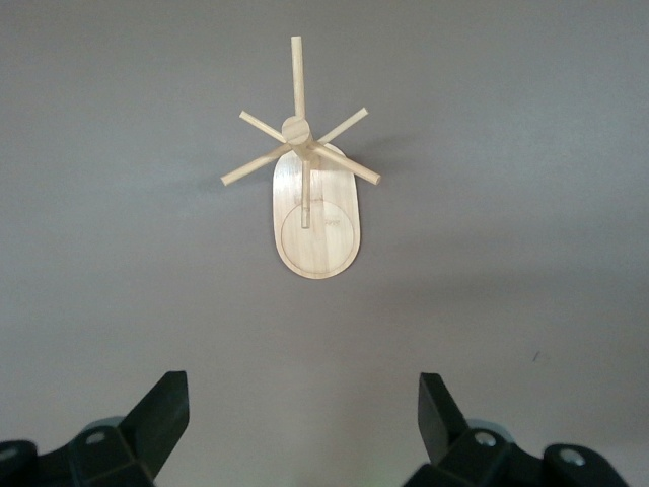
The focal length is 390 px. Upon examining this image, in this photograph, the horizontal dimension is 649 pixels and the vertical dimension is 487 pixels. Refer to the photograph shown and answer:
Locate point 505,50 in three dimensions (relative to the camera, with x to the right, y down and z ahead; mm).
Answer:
(276, -307, 605)

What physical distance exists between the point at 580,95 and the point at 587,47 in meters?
0.073

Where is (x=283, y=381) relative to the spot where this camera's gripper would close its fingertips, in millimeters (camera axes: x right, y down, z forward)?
(-66, 168, 511)

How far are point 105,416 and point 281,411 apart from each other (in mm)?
311

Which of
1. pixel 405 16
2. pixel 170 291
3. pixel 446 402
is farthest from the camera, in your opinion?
pixel 170 291

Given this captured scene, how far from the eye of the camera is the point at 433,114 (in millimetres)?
619

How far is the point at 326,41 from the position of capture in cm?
60.8

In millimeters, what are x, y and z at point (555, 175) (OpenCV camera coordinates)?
(366, -117, 628)

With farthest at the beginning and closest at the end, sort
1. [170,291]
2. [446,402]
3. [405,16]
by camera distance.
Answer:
1. [170,291]
2. [405,16]
3. [446,402]

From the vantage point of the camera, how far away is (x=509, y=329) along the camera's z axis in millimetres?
659

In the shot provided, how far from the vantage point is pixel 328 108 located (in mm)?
620

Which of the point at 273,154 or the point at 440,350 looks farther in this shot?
the point at 440,350

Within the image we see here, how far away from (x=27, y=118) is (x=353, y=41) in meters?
0.534

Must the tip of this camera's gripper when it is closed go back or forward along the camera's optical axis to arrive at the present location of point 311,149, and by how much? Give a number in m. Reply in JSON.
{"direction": "forward", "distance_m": 0.219}

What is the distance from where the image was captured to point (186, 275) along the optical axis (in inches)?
25.77

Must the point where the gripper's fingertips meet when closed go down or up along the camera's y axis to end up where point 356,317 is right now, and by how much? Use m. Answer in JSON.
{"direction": "down", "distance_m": 0.054}

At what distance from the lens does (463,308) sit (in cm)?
65.6

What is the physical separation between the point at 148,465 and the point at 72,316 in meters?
0.664

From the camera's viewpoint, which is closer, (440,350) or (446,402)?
(446,402)

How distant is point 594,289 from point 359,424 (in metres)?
0.458

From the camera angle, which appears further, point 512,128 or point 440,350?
point 440,350

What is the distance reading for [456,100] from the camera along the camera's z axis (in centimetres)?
61.5

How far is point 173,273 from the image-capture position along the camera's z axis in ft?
2.147

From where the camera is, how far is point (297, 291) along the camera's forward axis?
25.81 inches

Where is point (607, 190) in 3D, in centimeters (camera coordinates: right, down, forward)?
(45.3, -9.3, 63.0)

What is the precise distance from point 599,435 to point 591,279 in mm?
279

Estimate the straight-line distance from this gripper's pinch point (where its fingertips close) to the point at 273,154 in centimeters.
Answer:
28.4
